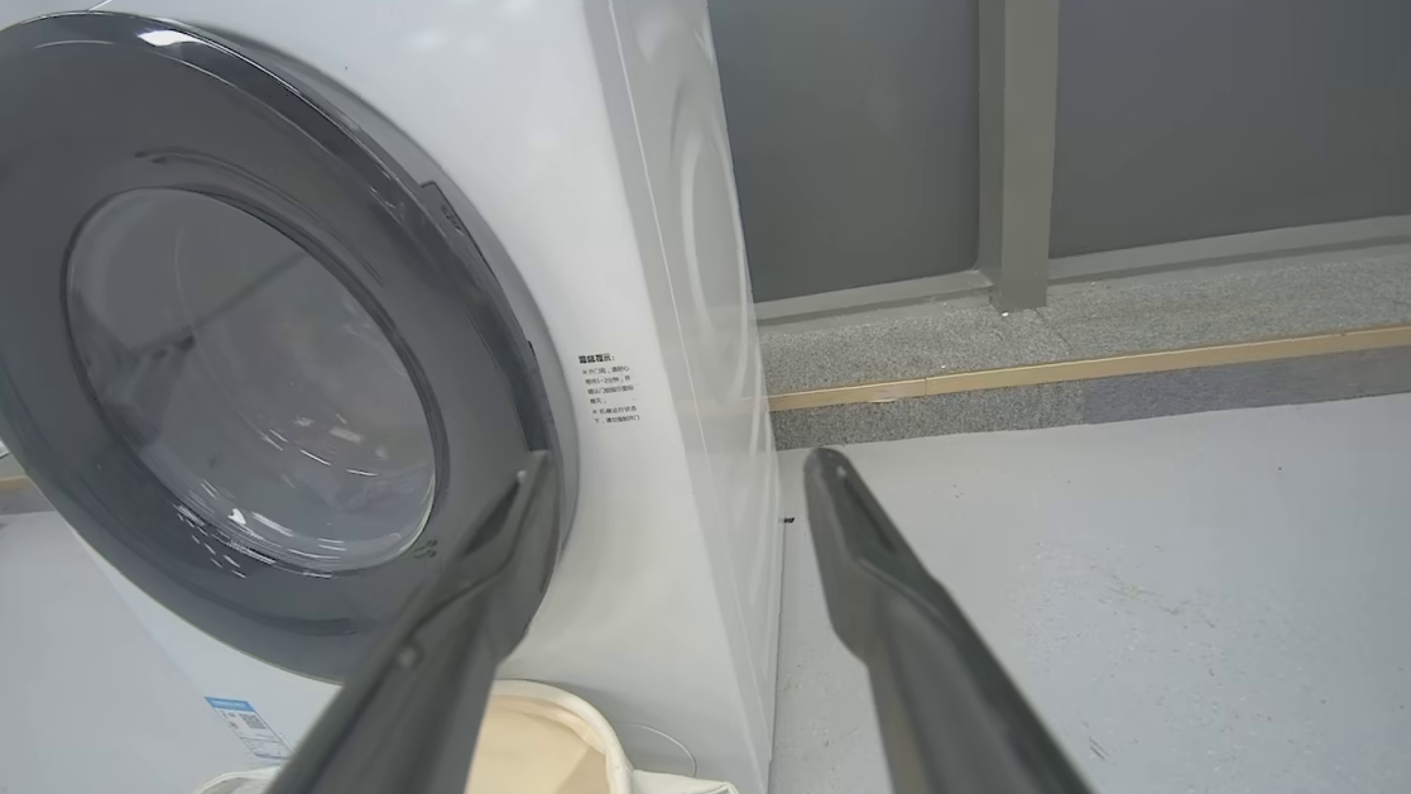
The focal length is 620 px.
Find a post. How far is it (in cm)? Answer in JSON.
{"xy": [1012, 116], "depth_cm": 108.7}
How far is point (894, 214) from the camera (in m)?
1.304
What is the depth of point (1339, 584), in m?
0.700
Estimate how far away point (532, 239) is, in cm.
36.2
